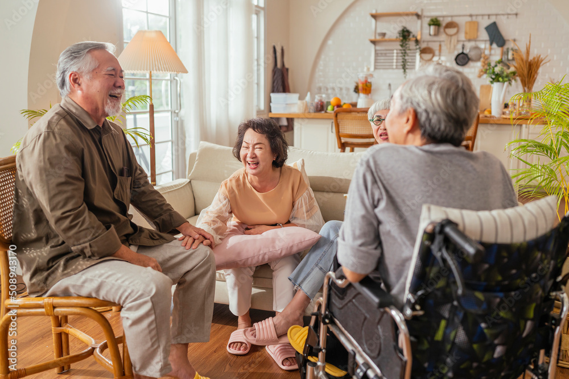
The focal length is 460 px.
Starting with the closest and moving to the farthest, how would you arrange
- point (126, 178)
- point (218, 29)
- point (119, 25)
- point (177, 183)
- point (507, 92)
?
point (126, 178)
point (177, 183)
point (119, 25)
point (218, 29)
point (507, 92)

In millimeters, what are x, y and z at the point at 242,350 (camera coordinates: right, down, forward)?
(-186, 717, 2059)

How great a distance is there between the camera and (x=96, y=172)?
165 centimetres

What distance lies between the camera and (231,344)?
2.08 metres

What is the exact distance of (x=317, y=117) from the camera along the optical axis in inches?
196

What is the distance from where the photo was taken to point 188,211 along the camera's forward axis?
2.91 metres

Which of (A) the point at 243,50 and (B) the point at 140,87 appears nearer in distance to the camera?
(B) the point at 140,87

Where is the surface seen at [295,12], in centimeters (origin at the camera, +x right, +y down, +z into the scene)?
(15, -254, 664)

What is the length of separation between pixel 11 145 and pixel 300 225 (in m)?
1.91

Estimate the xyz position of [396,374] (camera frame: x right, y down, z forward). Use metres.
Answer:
(0.27, 0.44, 1.11)

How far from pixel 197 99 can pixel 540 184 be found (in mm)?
2968

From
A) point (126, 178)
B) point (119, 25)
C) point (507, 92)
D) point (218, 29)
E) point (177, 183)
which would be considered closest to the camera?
point (126, 178)

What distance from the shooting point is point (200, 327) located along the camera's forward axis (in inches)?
70.6

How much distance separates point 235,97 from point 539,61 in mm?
3113

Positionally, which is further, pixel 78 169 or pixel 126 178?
pixel 126 178

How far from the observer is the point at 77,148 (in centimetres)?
158

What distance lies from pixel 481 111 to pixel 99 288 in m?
4.93

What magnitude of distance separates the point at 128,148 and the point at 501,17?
5.82 m

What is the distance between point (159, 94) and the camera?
14.0 ft

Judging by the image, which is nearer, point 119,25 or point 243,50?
point 119,25

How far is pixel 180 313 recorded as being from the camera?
179 cm

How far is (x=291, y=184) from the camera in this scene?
2.26 metres

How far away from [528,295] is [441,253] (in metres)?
0.27
